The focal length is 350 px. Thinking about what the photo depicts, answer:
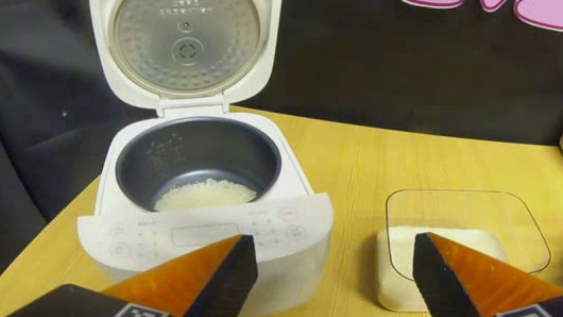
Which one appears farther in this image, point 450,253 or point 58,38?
point 58,38

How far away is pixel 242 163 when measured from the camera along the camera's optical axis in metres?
0.508

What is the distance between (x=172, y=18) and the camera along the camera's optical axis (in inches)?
14.95

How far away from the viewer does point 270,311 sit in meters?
0.345

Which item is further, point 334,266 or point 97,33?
point 334,266

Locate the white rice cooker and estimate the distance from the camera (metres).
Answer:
[205,229], 0.270 metres

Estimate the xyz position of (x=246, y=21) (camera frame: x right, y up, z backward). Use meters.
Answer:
(-0.050, 0.197, -0.406)

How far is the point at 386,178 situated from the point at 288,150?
25.7cm

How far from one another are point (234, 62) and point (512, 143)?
66.2 centimetres

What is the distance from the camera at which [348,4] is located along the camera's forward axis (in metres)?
0.485

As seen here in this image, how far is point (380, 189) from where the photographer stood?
58.4 centimetres

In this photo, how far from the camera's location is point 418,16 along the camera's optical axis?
18.63 inches

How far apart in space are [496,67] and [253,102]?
1.653 ft

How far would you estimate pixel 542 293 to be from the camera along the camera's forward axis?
8.1 cm

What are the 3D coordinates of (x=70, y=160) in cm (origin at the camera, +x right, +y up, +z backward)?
(-56.4, -3.8, -79.0)

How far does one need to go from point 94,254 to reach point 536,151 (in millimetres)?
865

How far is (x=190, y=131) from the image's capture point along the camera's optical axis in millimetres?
485

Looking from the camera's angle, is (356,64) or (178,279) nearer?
(178,279)
